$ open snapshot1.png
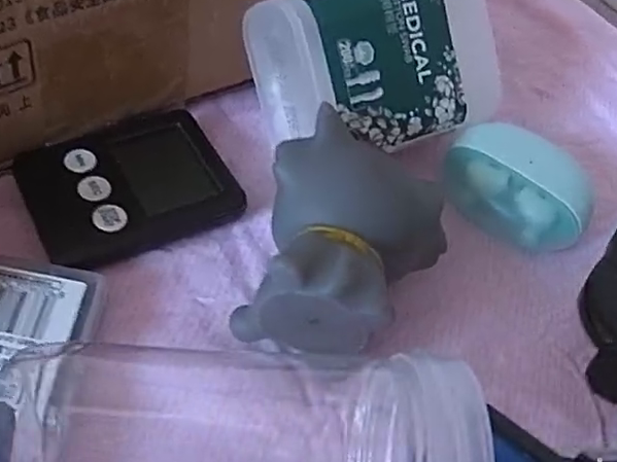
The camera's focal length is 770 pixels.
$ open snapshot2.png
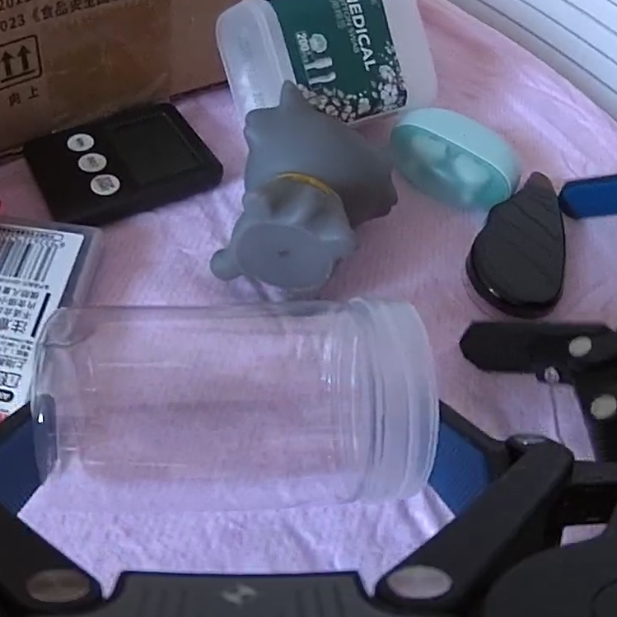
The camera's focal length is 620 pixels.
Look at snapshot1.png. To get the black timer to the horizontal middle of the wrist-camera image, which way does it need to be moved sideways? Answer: Right
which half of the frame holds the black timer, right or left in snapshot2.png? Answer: Left
